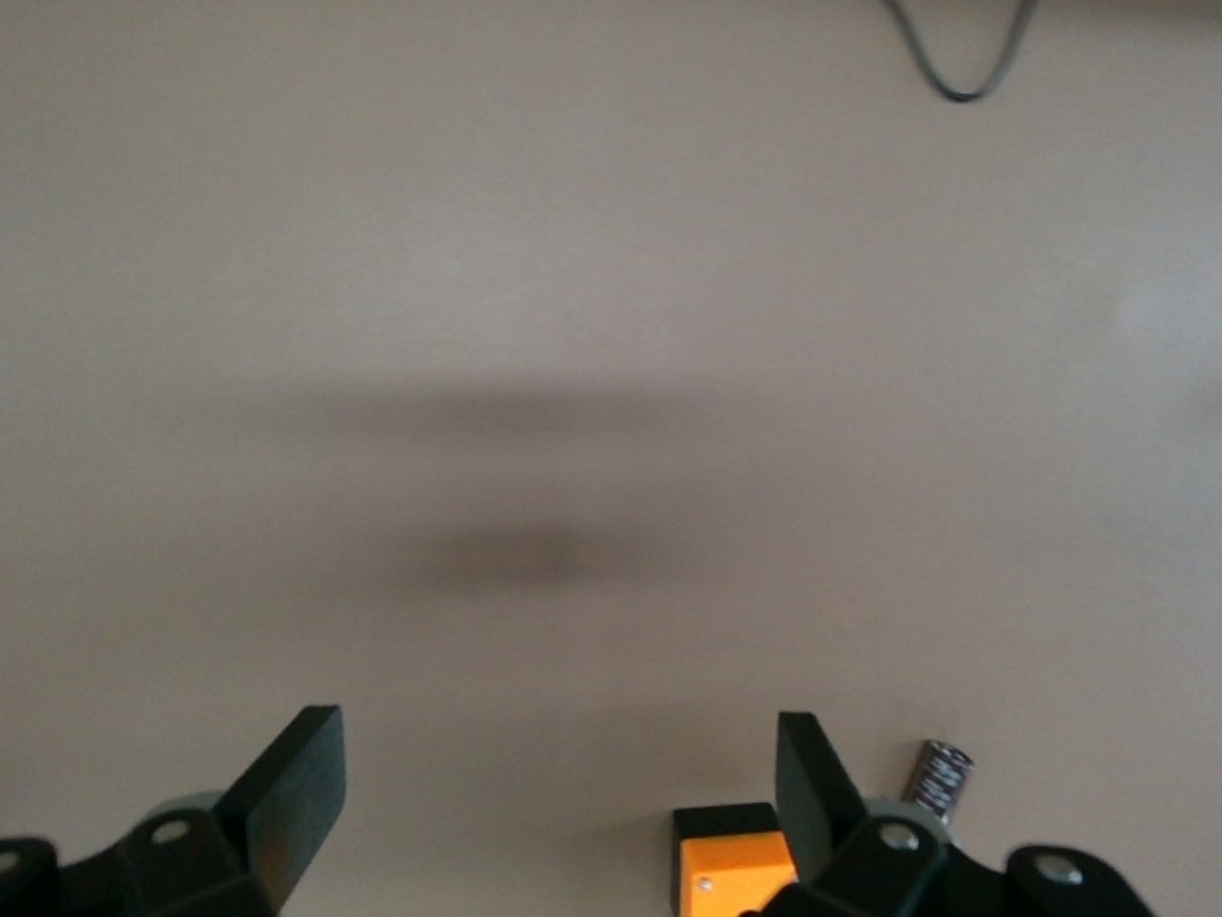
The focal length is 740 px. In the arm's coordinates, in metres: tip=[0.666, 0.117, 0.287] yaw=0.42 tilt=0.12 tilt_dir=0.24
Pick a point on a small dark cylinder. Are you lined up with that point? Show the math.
Small dark cylinder: at (936, 774)
Where the gripper would land: (535, 496)
Gap right in the picture ≈ 0.265 m
Gap up in the picture ≈ -0.203 m
Picture right, in the arm's axes = (cos(yaw), sin(yaw)) = (cos(0.42), sin(0.42)) = (0.913, 0.408)
Picture up, in the arm's axes = (-sin(yaw), cos(yaw)) = (-0.408, 0.913)
Move = gap right × picture right + gap up × picture up = 0.265 × (0.913, 0.408) + (-0.203) × (-0.408, 0.913) = (0.325, -0.077) m
Goal = tip + move = (0.666, 0.117) + (0.325, -0.077) = (0.991, 0.040) m
Length of the move = √(0.325² + (-0.077)²) = 0.334 m
Lined up (within 0.02 m)? 0.334 ≥ 0.02, so no
